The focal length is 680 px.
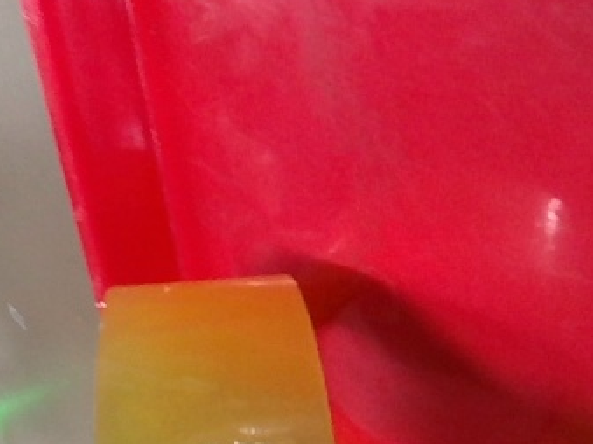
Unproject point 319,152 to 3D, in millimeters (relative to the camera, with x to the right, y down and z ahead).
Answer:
(6, -18, 183)

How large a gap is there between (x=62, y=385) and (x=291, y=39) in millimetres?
396

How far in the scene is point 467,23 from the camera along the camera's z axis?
0.136m

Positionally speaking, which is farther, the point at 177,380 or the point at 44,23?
the point at 44,23

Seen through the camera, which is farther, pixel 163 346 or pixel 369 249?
pixel 369 249

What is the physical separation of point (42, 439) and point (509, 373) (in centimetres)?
57.5

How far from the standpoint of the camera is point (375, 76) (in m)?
0.159

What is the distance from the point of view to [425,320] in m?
0.171

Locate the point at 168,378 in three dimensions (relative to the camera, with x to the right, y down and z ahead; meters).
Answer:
(-0.028, 0.034, 0.143)

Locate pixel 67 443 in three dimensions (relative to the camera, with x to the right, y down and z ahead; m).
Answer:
(-0.191, 0.184, 0.546)

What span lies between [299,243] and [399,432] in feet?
0.204

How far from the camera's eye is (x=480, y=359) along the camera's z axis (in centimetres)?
16.1

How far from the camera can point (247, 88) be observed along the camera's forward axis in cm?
19.9

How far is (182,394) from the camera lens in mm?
141

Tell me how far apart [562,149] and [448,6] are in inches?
1.44

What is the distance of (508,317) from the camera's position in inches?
5.94

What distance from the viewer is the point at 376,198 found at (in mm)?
171

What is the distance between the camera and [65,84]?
0.769ft

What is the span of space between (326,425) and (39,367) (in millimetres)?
449

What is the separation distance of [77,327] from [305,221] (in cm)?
26.4

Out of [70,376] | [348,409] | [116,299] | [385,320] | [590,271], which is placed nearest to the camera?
[590,271]

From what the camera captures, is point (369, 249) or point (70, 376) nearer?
point (369, 249)

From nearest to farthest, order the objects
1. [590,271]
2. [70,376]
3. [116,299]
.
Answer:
[590,271]
[116,299]
[70,376]
